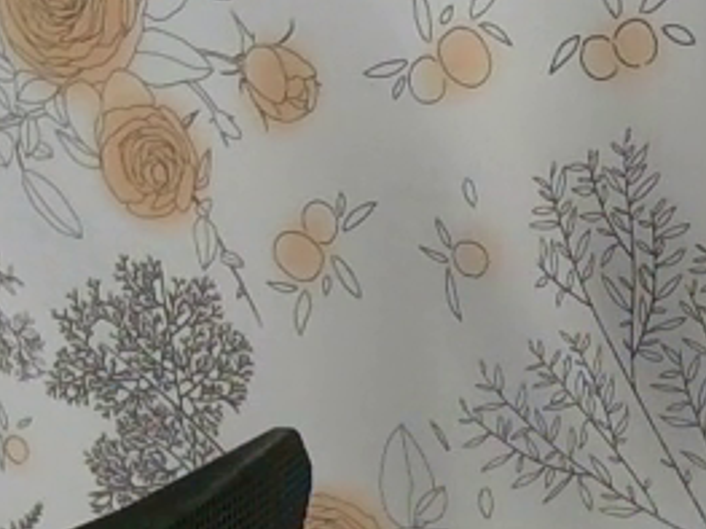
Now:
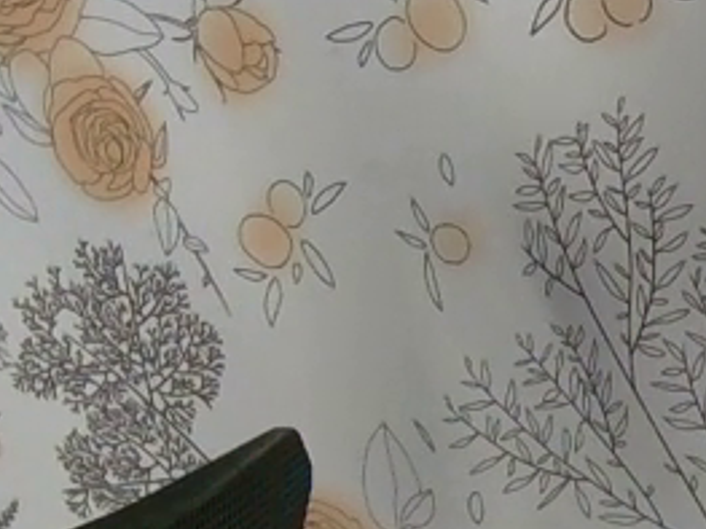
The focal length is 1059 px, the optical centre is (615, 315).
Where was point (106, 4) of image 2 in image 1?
[160, 40]
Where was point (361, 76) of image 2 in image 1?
[394, 108]
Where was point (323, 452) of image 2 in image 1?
[338, 452]
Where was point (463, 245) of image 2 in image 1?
[481, 260]
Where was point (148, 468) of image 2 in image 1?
[174, 470]
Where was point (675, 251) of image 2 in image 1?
[674, 265]
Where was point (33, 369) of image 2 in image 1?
[67, 376]
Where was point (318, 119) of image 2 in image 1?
[352, 146]
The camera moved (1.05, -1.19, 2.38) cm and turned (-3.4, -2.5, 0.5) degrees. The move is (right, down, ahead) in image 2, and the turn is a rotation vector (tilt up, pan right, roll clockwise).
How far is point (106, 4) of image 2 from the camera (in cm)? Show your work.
Same point in image 1: (160, 40)
Lens distortion: small
Without the rotation = (160, 40) rotated by (3.4, 2.5, -0.5) degrees = (204, -19)
Disparity in x = 204 - 106 = 98 px
Pixels from centre = 204 - 615 = -411 px
Depth = (focal length * move right - pixels from centre * move ahead) / disparity = (1059 * 1.05 - (-411) * 2.38) / 98 = (1111.95 - (-978.18)) / 98 = 2090.13 / 98 = 21.3 cm
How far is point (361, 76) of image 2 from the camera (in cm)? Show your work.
Same point in image 1: (394, 108)
Lens distortion: small
Without the rotation = (394, 108) rotated by (3.4, 2.5, -0.5) degrees = (437, 46)
Disparity in x = 437 - 361 = 76 px
Pixels from centre = 437 - 615 = -178 px
Depth = (focal length * move right - pixels from centre * move ahead) / disparity = (1059 * 1.05 - (-178) * 2.38) / 76 = (1111.95 - (-423.64)) / 76 = 1535.59 / 76 = 20.2 cm
